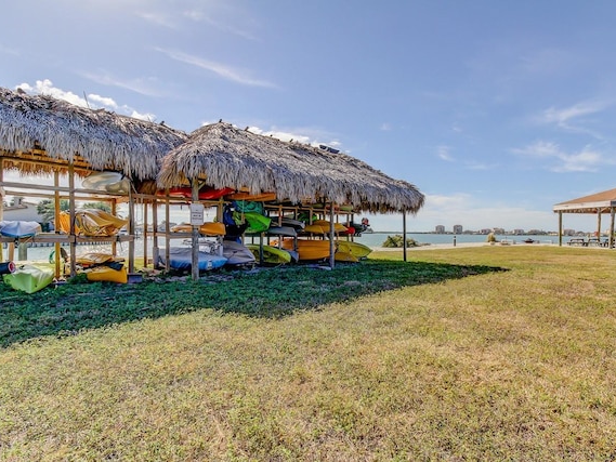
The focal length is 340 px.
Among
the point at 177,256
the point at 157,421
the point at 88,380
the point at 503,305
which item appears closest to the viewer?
the point at 157,421

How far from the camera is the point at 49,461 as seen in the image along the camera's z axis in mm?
1593

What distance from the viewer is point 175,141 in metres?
8.03

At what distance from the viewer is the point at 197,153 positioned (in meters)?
6.39

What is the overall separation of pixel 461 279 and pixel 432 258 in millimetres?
5134

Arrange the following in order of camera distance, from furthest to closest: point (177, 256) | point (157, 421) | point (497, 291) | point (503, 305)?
point (177, 256) → point (497, 291) → point (503, 305) → point (157, 421)

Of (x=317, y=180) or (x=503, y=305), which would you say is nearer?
(x=503, y=305)

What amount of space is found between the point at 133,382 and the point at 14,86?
733cm

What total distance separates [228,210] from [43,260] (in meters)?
5.49

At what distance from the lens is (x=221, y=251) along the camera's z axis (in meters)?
7.80

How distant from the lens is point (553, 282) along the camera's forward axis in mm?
6571

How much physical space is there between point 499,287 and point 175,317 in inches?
218

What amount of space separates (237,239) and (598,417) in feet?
25.6

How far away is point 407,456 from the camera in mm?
1613

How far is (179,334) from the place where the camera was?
3342mm

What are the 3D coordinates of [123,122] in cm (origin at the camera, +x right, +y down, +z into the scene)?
(-398, -235, 738)

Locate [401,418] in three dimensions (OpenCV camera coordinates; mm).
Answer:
(540, 1084, 1924)

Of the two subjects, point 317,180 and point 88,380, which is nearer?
point 88,380

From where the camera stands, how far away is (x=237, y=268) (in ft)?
26.8

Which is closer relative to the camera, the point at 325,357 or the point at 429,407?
the point at 429,407

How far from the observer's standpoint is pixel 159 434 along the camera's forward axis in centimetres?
179

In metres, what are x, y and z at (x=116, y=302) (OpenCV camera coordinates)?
(-2.60, 0.97, 4.62)

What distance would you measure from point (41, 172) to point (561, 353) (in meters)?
10.3
